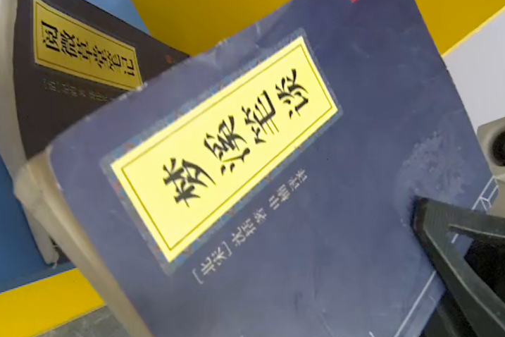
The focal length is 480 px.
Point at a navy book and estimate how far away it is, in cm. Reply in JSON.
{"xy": [225, 197], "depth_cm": 13.2}
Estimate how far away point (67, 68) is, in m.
0.244
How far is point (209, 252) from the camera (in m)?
0.125
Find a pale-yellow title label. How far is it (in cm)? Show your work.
Position in the image: (193, 170)
Endpoints: (202, 102), (258, 183)
Size in pixels = sqrt((258 - 202)**2 + (183 - 102)**2) = 98 px
Real size ~ 2.7 cm
Distance = focal length * real size / size in pixels = 480 * 2.7 / 98 = 13.2 cm
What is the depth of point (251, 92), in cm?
14.6
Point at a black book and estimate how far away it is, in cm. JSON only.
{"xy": [52, 56], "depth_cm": 23.7}
